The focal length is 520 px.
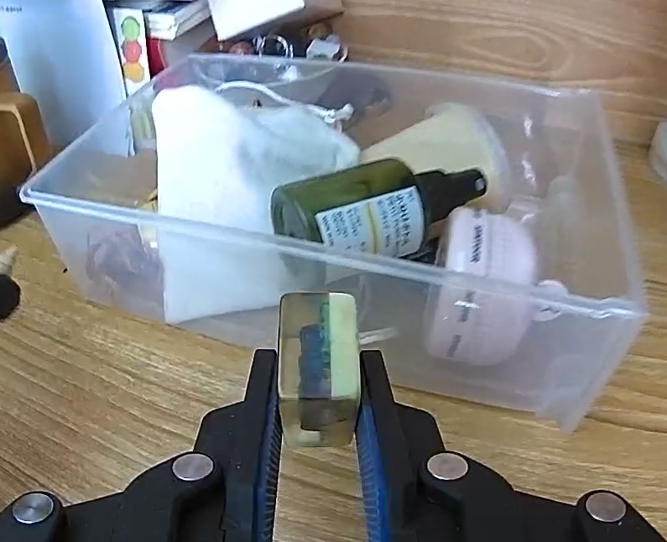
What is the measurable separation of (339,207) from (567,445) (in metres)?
0.135

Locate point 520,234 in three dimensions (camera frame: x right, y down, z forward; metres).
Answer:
(0.071, -0.013, 0.187)

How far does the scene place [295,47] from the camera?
13.32 inches

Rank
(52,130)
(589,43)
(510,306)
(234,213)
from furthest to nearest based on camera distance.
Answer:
(52,130) → (589,43) → (234,213) → (510,306)

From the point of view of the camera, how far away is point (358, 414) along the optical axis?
0.346ft

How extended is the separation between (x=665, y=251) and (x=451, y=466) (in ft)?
0.879

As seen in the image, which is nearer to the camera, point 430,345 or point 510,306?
point 510,306

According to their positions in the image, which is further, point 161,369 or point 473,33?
point 473,33

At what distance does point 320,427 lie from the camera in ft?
0.363

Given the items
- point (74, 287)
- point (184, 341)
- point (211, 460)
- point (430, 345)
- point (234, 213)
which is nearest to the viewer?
point (211, 460)

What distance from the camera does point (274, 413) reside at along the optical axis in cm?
9.7

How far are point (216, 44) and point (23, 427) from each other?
290 mm

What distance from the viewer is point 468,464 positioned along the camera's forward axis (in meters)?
0.080

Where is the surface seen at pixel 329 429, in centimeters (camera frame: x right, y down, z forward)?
(-0.1, 3.6, 11.2)

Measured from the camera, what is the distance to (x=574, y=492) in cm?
17.7

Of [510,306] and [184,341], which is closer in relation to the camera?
[510,306]

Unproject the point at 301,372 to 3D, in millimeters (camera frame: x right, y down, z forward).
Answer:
(-6, 21, 105)

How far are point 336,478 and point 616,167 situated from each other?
17.1cm

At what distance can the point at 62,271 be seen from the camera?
0.273 meters

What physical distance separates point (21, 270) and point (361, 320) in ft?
0.711

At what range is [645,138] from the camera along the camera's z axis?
0.348 metres

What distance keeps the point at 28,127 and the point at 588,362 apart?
0.994ft

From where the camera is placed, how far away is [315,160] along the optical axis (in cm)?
22.6
